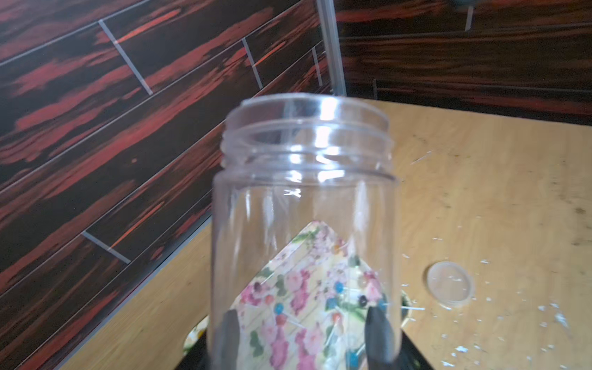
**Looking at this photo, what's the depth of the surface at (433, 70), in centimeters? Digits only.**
58.3

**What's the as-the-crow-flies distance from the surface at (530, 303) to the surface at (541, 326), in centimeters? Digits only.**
2.4

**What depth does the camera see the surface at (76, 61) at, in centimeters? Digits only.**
34.4

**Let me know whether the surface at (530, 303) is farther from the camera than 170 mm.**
yes

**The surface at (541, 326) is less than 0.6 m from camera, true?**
yes

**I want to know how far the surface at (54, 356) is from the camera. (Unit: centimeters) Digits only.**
42.0

